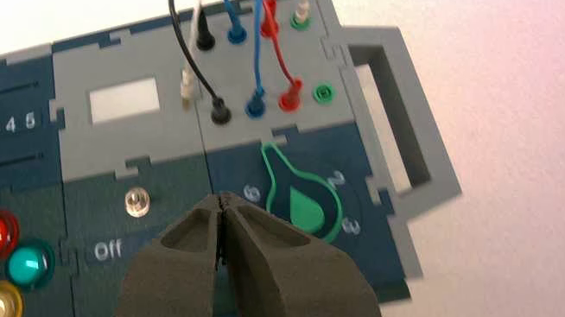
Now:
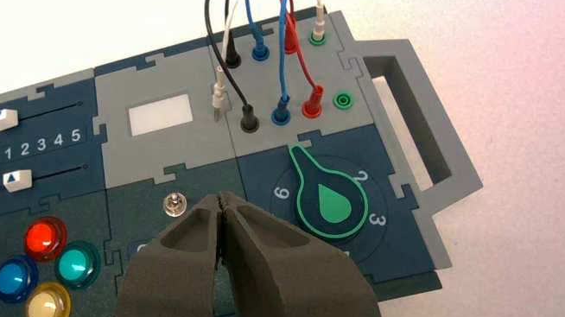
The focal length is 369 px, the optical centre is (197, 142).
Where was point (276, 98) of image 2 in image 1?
[251, 88]
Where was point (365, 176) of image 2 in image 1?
[340, 178]
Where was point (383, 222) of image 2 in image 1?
[356, 229]
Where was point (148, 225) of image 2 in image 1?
[108, 223]
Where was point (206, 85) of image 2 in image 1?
[177, 69]
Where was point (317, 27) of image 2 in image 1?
[300, 9]
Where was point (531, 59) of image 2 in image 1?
[521, 49]
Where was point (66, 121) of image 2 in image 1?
[19, 103]
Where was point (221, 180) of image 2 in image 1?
[188, 178]
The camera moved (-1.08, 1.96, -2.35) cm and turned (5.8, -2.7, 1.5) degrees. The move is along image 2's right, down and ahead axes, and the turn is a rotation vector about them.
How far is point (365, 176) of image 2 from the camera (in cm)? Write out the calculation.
In image 1: (340, 178)
Lens distortion: small
Without the rotation = (340, 178) rotated by (-5.8, 2.7, -1.5) degrees = (364, 213)
Shift in y = 213 - 176 = 37 px
Pixels from centre = 213 - 142 = 71 px
Depth = (focal length × move down - pixels from centre × move ahead) / shift = (369 × 1.96 - 71 × (-2.35)) / 37 = (723.24 - (-166.85)) / 37 = 890.09 / 37 = 24.1 cm
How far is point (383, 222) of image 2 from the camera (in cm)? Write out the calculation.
In image 1: (356, 229)
Lens distortion: small
Without the rotation = (356, 229) rotated by (-5.8, 2.7, -1.5) degrees = (385, 267)
Shift in y = 267 - 222 = 45 px
Pixels from centre = 267 - 142 = 125 px
Depth = (focal length × move down - pixels from centre × move ahead) / shift = (369 × 1.96 - 125 × (-2.35)) / 45 = (723.24 - (-293.75)) / 45 = 1016.99 / 45 = 22.6 cm
